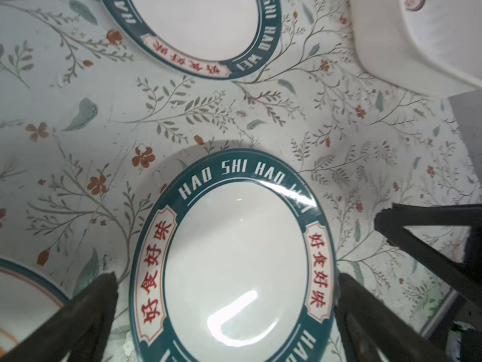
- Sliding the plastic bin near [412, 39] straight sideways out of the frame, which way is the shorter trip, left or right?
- right
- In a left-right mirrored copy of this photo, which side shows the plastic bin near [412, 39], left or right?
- left
